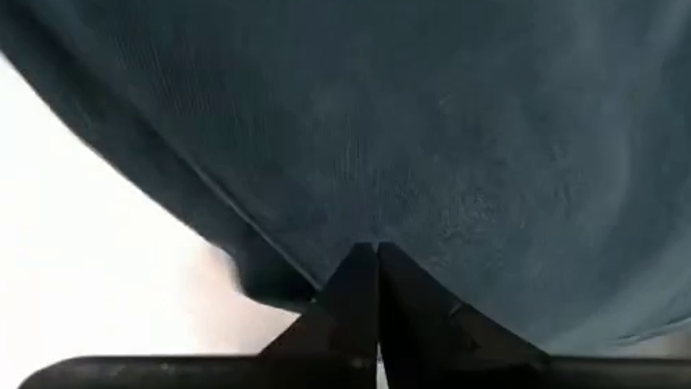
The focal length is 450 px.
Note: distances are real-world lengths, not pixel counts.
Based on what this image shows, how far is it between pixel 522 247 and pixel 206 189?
0.132 metres

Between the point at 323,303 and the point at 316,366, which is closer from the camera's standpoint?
the point at 316,366

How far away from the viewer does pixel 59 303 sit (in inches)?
5.87

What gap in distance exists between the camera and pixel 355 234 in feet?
0.523

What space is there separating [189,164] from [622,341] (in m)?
0.260

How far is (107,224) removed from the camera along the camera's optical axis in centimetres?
14.5

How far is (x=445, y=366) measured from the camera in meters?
0.065

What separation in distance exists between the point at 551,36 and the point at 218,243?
0.451 feet

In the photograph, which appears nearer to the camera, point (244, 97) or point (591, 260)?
point (244, 97)

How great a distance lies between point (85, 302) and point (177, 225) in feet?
0.135

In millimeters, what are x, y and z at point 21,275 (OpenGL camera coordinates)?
(-103, -26, -139)

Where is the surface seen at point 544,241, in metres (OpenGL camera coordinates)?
(0.085, -0.020, -0.197)

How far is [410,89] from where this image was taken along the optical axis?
14.9cm

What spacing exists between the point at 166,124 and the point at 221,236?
0.140ft

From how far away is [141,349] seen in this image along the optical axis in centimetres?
17.4

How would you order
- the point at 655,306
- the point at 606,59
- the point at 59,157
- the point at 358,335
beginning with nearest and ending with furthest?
the point at 358,335
the point at 59,157
the point at 606,59
the point at 655,306

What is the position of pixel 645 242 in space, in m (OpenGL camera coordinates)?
(0.147, -0.023, -0.225)

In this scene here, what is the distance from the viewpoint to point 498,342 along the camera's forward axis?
0.062 m

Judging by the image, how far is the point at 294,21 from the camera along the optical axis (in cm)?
12.8

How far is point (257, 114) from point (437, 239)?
0.083 meters

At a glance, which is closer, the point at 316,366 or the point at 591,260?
the point at 316,366

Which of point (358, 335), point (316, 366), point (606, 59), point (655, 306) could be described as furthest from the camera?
point (655, 306)

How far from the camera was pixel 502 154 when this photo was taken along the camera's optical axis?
6.78 inches
